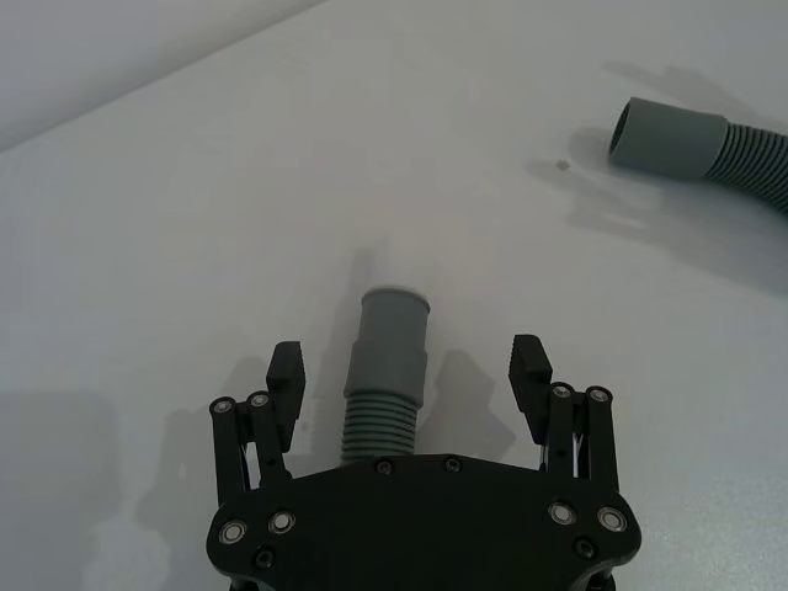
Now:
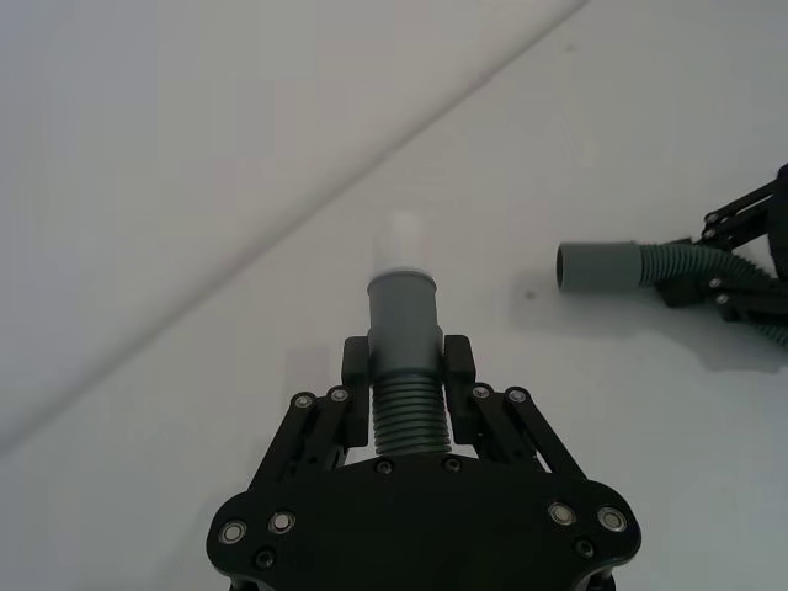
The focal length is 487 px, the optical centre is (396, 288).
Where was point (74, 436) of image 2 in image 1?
out of view
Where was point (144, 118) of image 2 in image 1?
out of view
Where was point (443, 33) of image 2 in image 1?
out of view
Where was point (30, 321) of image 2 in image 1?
out of view
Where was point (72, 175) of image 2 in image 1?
out of view
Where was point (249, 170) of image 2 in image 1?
out of view
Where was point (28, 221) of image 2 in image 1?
out of view
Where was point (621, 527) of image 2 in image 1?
on the gripper
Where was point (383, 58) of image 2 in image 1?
out of view
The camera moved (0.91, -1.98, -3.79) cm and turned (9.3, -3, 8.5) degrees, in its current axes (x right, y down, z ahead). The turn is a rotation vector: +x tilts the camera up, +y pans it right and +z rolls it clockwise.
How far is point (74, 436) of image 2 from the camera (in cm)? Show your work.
Match in image 1: out of view, so can't triangulate
Estimated depth ~ 20.1 cm
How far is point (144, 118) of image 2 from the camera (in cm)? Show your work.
Match in image 1: out of view, so can't triangulate
Estimated depth ~ 26.5 cm
